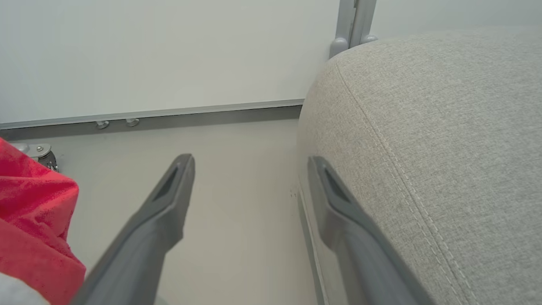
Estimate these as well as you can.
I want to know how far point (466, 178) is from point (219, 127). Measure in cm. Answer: Close to 64.4 centimetres.
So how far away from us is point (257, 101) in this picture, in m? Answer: Looks like 0.748 metres.
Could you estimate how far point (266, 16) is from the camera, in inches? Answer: It's roughly 23.7 inches from the lens.
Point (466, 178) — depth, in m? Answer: Close to 0.222 metres.
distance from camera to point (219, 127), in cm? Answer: 79.2 centimetres from the camera.
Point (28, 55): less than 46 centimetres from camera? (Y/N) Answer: N
